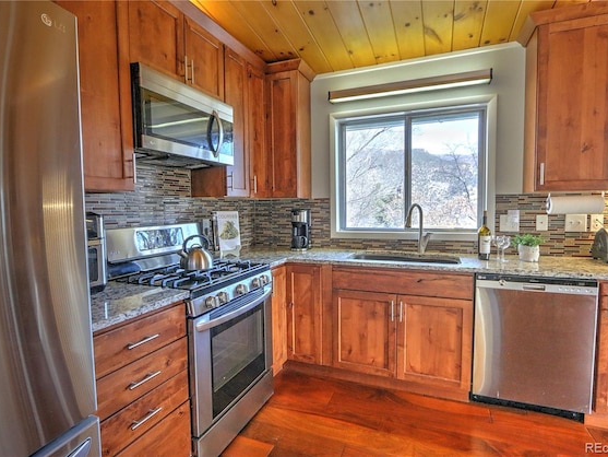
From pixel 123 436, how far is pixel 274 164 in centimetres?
205

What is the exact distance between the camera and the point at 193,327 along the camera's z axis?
152cm

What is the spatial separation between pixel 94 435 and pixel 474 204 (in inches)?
104

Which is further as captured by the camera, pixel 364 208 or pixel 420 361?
pixel 364 208

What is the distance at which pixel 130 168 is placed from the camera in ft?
5.27

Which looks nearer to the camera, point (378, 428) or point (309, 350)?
point (378, 428)

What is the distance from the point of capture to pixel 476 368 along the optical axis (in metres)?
2.07

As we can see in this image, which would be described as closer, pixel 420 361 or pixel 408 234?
pixel 420 361

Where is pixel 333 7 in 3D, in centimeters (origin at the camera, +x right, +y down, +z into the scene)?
(17, -128, 195)

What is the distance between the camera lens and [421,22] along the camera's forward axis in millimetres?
2107

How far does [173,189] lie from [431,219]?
1962 mm

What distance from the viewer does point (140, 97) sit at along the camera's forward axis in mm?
1595

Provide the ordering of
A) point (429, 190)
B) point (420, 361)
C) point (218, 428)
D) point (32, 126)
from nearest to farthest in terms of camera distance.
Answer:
point (32, 126), point (218, 428), point (420, 361), point (429, 190)

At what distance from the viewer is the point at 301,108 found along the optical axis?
2.78 metres

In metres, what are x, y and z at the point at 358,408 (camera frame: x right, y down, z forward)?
(0.34, 1.12, 2.10)

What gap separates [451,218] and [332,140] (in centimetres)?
118

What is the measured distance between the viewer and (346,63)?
2.71 m

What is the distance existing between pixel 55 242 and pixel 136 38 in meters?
1.21

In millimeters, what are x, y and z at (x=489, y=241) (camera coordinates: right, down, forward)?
(1260, 85, 2282)

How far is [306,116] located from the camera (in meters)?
2.88

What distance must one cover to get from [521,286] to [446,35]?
5.56ft

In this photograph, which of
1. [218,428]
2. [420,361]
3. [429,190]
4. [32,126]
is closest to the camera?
[32,126]

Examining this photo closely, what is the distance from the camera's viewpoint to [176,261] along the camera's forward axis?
2179 mm
